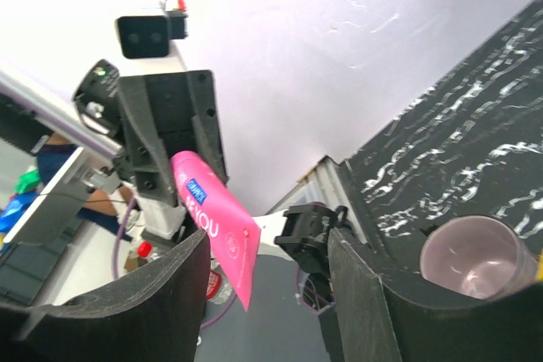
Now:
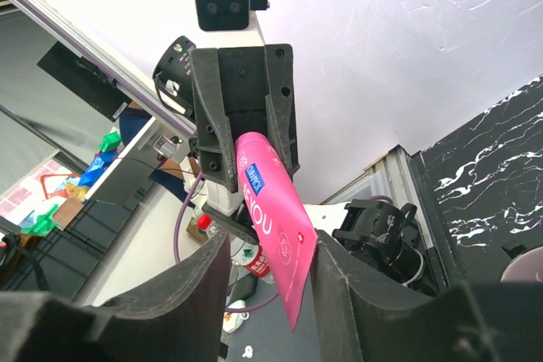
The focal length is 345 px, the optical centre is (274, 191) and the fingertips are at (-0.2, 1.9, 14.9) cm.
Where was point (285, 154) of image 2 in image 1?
[218, 168]
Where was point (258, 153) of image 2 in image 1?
[194, 169]
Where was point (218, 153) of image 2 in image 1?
[154, 172]
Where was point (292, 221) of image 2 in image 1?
[237, 221]
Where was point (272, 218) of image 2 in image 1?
[218, 221]
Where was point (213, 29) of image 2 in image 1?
[136, 57]
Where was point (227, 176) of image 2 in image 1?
[166, 192]
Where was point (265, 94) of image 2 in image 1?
[191, 115]
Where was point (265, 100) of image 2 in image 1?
[192, 121]
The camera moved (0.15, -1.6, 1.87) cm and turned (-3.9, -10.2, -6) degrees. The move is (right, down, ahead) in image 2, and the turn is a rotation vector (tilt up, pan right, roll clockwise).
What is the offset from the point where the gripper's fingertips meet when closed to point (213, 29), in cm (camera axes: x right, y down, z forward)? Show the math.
Same point in image 1: (136, 57)
Lens distortion: small
With the camera's turn undone = (136, 57) rotated by (3.9, 10.2, 6) degrees = (215, 26)
Parallax in y = 26 − 29 = -3 px, too small to triangulate
Estimated depth ≈ 28.0 cm
Right of the camera = (x − centre x) × depth ÷ focal length = (213 − 274) × 28.0 ÷ 345 = -5.0 cm
Down from the camera = (y − centre y) × depth ÷ focal length = (29 − 191) × 28.0 ÷ 345 = -13.1 cm
Offset = (right, down, depth) − fingertips = (-5.0, -13.1, 28.0) − (-0.2, 1.9, 14.9) = (-4.8, -15.0, 13.1) cm
Between the fingers? no
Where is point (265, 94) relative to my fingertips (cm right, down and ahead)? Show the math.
Same point in image 1: (191, 115)
Lens distortion: small
With the camera's turn undone = (191, 115) rotated by (3.9, 10.2, 6) degrees = (262, 87)
Parallax in y = 87 − 94 = -7 px, too small to triangulate
Estimated depth ≈ 28.1 cm
Right of the camera = (x − centre x) × depth ÷ focal length = (265 − 274) × 28.1 ÷ 345 = -0.7 cm
Down from the camera = (y − centre y) × depth ÷ focal length = (94 − 191) × 28.1 ÷ 345 = -7.9 cm
Offset = (right, down, depth) − fingertips = (-0.7, -7.9, 28.1) − (-0.2, 1.9, 14.9) = (-0.5, -9.8, 13.2) cm
Between the fingers? no
